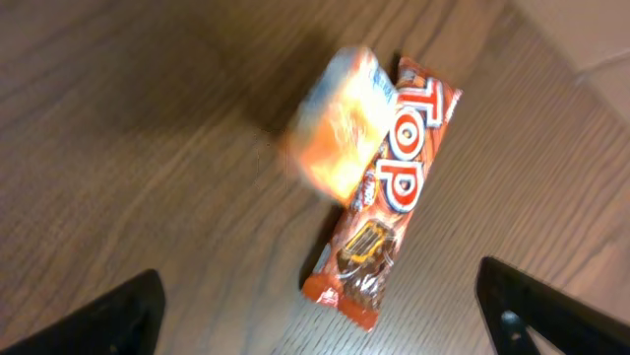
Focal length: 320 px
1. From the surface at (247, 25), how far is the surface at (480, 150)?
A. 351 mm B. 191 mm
B
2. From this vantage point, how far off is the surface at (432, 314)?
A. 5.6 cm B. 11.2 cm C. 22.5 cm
C
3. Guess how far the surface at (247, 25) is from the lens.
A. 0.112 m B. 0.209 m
B
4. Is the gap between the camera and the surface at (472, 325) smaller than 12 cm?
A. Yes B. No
B
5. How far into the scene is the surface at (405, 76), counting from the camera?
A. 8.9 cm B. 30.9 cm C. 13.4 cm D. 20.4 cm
D
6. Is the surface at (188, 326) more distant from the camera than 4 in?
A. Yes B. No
A
